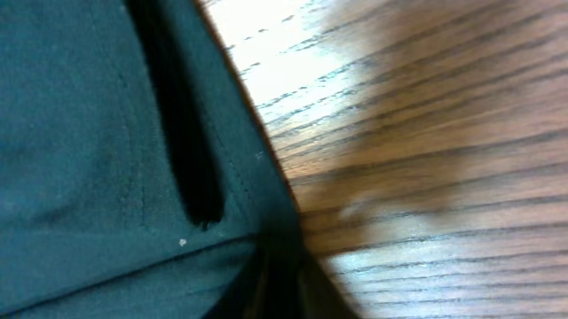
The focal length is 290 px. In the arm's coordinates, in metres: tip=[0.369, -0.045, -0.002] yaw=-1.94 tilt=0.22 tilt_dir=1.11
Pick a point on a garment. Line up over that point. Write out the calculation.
Garment: pixel (148, 216)
Spot straight below the gripper: (281, 260)
Error right in the image ~ -0.049 m
Error up in the image ~ 0.009 m
Image right, in the arm's axes = (cos(yaw), sin(yaw)) = (cos(-1.94), sin(-1.94)) = (-0.361, -0.933)
Image up, in the arm's axes = (-sin(yaw), cos(yaw)) = (0.933, -0.361)
Move = error right * image right + error up * image up = -0.049 * (-0.361, -0.933) + 0.009 * (0.933, -0.361) = (0.026, 0.042) m
Target = tip + move = (0.369, -0.045) + (0.026, 0.042) = (0.395, -0.003) m
Length of the move = sqrt(0.026**2 + 0.042**2) = 0.049 m
Lined up already (within 0.02 m)? 0.049 >= 0.02, so no
